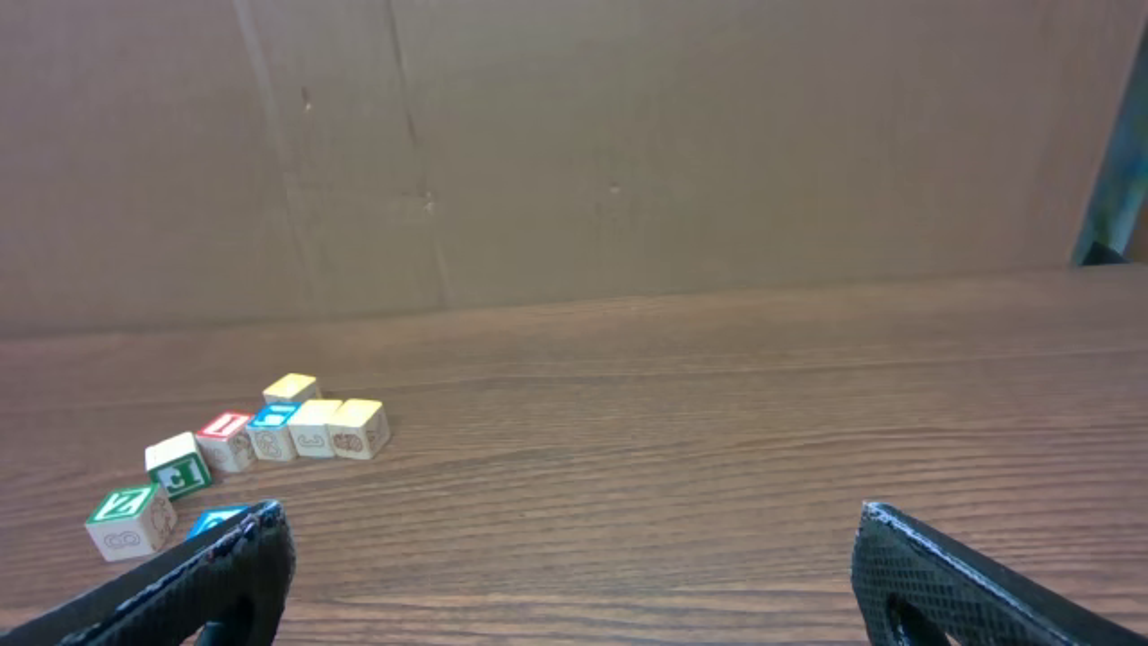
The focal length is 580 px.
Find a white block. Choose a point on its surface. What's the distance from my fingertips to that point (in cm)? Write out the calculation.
Where the fingertips would meet: pixel (567, 534), depth ≈ 9.5 cm
White block: pixel (313, 415), depth ≈ 42.0 cm
Ahead = object depth - fingertip depth = 42.0 - 9.5 = 32.5 cm
Right of the fingertips ≈ -18.5 cm
Down from the fingertips ≈ 3.4 cm
Distance = √(ahead² + right² + down²) = √(32.5² + (-18.5)² + 3.4²) = 37.6 cm
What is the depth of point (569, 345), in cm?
54.7
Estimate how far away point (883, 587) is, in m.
0.086
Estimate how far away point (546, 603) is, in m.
0.297
